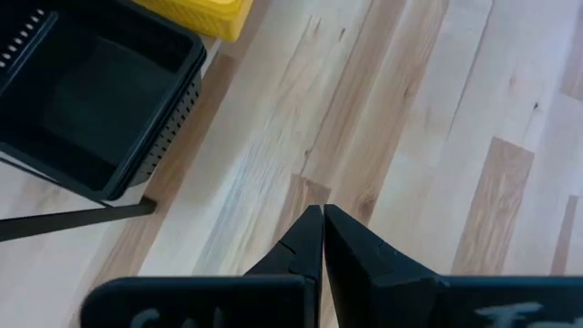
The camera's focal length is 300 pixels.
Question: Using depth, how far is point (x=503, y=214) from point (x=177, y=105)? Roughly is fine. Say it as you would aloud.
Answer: Twelve inches

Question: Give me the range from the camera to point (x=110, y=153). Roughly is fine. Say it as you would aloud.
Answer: Nine inches

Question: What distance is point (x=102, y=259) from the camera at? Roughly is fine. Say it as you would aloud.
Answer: Ten inches

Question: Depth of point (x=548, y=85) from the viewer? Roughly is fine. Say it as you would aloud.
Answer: Twelve inches

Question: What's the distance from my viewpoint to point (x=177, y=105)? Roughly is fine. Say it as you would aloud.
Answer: Seven inches

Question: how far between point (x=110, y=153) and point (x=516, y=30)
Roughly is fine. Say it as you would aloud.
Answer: Seventeen inches

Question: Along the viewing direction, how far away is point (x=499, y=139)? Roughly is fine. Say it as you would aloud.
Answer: Twelve inches

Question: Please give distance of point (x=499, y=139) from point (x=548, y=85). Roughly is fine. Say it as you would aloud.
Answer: Three inches

